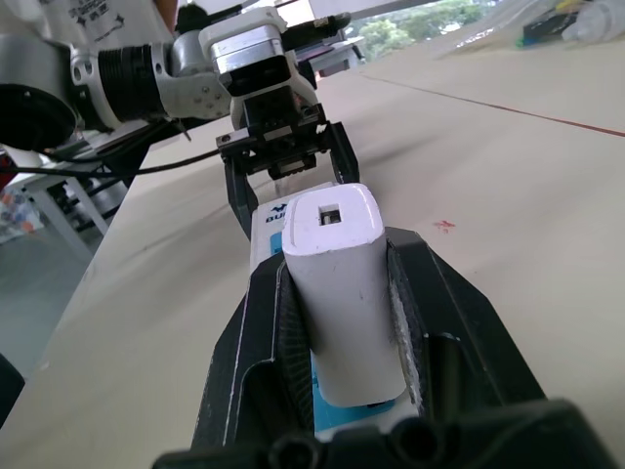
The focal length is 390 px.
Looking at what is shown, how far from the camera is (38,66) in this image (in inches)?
10.75

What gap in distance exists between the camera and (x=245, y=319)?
70mm

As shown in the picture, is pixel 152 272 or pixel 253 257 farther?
pixel 152 272

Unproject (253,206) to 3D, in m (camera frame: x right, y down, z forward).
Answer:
(-0.036, -0.019, 0.260)

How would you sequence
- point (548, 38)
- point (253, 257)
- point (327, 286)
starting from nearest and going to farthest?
point (327, 286) < point (253, 257) < point (548, 38)

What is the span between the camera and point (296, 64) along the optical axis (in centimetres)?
26.8

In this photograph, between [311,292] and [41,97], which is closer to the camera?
[311,292]

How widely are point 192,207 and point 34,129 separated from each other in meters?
0.139

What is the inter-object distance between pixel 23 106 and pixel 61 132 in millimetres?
30

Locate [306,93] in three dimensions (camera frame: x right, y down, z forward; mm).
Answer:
(-1, -100, 274)

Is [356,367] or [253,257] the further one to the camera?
[253,257]

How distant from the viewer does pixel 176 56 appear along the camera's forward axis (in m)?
0.292

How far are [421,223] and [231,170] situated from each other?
12.7cm

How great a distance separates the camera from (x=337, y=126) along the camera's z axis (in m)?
0.268

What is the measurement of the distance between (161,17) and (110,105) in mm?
927

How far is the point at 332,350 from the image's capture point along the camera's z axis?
8.8 cm

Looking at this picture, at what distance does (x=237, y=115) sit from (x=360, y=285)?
0.225 meters

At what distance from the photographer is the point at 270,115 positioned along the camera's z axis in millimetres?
259

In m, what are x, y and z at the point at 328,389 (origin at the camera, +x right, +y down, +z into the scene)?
(0.005, 0.038, 0.095)

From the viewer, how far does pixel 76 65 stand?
290 millimetres

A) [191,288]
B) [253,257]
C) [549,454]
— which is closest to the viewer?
[549,454]

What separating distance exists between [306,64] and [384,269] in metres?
0.249

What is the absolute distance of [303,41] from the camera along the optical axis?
216 millimetres
